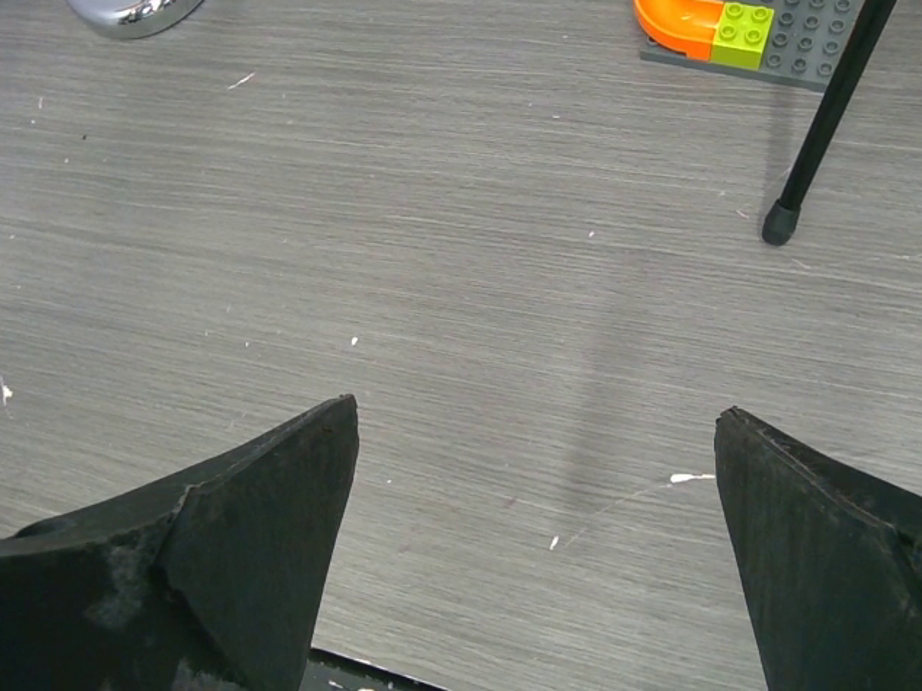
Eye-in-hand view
Query: If arms enter from the left and right edges of the photo and the nearer arm always does the grasp, should the right arm take the grey studded plate located at (810, 29)? Answer in JSON.
Result: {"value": "yes"}
Query: Suppose you trimmed away the right half of the picture. Would most of the grey studded plate located at (810, 29) remain? Answer in JSON.
Result: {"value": "no"}
Query: If the arm reached for the image centre instead of the rubber-tipped tripod leg located at (778, 226), which way would it need to shift to reach the rubber-tipped tripod leg located at (778, 226), left or right? Answer in JSON.
Result: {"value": "right"}
